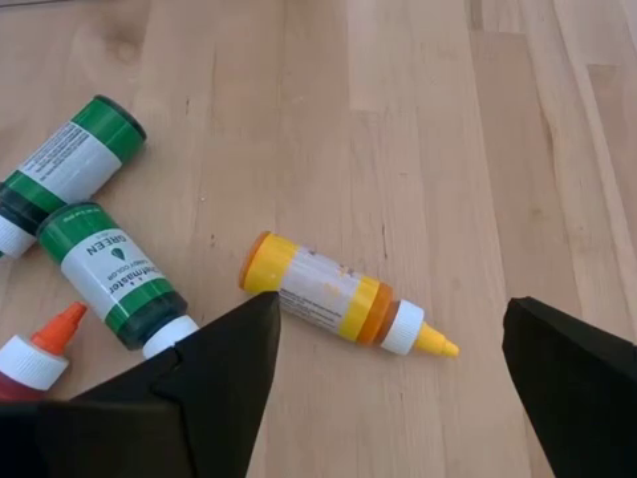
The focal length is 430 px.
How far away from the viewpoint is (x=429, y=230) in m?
0.27

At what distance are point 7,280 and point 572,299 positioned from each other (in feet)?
1.06

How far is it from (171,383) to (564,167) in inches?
11.90

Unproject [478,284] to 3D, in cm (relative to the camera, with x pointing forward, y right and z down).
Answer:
(25.5, 9.7, 2.8)

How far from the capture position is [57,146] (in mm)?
237

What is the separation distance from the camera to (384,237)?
263 mm

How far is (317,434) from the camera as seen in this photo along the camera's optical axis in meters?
0.22

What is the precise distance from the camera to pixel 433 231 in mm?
266

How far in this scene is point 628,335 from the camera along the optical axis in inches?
9.74

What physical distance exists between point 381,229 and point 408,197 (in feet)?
0.10

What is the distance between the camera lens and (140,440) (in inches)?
2.00

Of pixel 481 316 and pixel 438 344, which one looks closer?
pixel 438 344

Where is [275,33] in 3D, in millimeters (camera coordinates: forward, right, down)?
(313, -31, -148)

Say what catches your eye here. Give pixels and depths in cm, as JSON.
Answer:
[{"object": "yellow bottle", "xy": [335, 304], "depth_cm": 21.6}, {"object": "red bottle", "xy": [11, 365], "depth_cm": 20.3}]

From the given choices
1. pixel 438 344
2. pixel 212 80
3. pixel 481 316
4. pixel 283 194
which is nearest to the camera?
pixel 438 344

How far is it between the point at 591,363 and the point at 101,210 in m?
0.23

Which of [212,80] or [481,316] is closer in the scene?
[481,316]

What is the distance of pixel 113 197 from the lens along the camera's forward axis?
0.868 feet
